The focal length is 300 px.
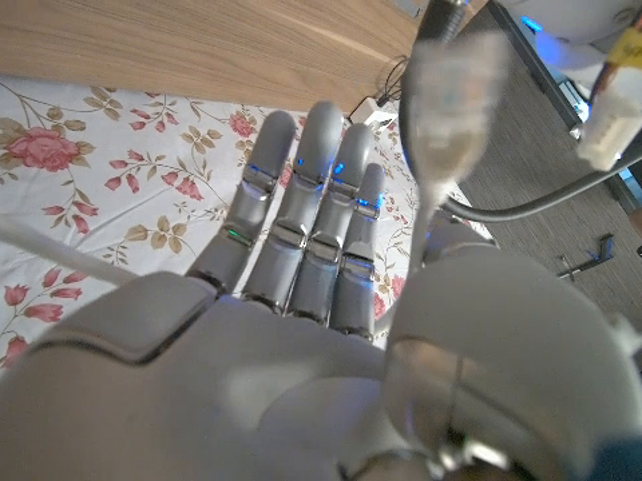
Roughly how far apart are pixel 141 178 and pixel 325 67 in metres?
0.419

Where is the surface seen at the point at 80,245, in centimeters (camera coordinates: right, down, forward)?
(-26.8, 0.5, 33.2)

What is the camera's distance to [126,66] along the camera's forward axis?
41.5cm

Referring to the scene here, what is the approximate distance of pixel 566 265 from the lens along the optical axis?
168.2 centimetres

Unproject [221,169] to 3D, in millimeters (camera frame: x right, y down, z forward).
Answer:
(-162, -107, 488)

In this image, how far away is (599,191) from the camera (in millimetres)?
1589

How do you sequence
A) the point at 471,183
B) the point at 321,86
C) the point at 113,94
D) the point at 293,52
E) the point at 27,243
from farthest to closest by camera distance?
the point at 471,183 > the point at 321,86 > the point at 293,52 > the point at 113,94 > the point at 27,243

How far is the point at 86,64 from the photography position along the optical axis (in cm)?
38.8

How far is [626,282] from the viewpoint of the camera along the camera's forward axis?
155.4cm

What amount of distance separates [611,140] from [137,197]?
44.5 cm

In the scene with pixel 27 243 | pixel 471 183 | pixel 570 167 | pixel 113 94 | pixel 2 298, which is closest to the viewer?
pixel 2 298

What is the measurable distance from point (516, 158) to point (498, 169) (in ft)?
0.346

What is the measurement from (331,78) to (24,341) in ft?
2.113

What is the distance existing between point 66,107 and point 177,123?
136 mm

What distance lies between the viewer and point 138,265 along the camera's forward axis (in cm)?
35.7

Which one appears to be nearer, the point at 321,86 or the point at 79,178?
the point at 79,178

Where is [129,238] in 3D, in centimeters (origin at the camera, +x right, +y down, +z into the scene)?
(-23.4, -0.2, 36.4)

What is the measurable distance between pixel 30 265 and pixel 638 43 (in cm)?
44.6

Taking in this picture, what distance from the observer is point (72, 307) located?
0.305 metres

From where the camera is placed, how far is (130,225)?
1.217ft

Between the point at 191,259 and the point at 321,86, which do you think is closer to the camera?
the point at 191,259

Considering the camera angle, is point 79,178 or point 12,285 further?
point 79,178

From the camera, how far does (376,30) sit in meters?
0.609
